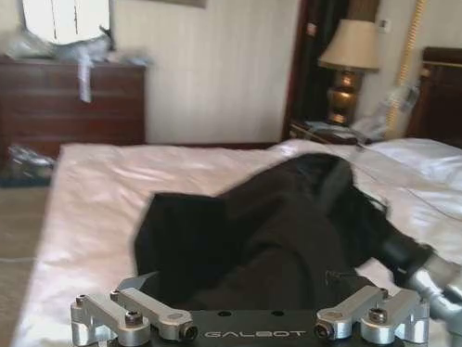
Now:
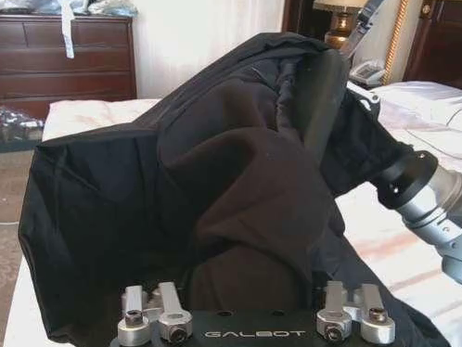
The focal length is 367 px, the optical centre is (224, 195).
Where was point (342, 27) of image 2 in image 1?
[346, 84]
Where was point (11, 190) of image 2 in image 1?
[16, 227]
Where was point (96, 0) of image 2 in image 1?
[115, 50]
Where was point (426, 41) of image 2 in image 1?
[426, 101]
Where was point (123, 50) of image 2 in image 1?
[136, 96]
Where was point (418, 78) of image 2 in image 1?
[419, 135]
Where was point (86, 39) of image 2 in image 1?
[102, 85]
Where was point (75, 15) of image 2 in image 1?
[94, 63]
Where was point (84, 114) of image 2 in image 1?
[96, 157]
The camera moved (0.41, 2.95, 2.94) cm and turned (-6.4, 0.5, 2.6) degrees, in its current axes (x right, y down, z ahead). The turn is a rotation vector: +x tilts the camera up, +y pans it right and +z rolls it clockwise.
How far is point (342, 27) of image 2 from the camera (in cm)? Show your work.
In image 1: (346, 84)
Lens distortion: small
With the camera's turn undone = (346, 84) rotated by (6.4, -0.5, -2.6) degrees = (341, 32)
Disparity in y = 32 - 27 = 5 px, too small to triangulate
Depth: about 257.4 cm
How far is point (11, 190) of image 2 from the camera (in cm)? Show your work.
In image 1: (16, 227)
Lens distortion: small
With the camera's turn undone = (16, 227) rotated by (6.4, -0.5, -2.6) degrees = (14, 195)
Disparity in y = 195 - 190 = 5 px, too small to triangulate
Depth: about 218.5 cm
